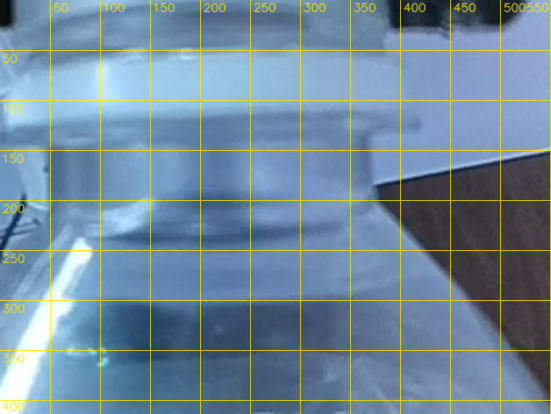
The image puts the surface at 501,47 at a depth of 25.7 inches.
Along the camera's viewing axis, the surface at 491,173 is 25.9 inches out.
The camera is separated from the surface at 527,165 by 25.7 inches.
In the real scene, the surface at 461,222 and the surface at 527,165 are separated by 4.3 inches, point to point.
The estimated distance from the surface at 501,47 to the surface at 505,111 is 2.9 inches.
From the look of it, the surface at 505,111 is 27.2 inches from the camera.
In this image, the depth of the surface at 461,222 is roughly 24.0 inches.
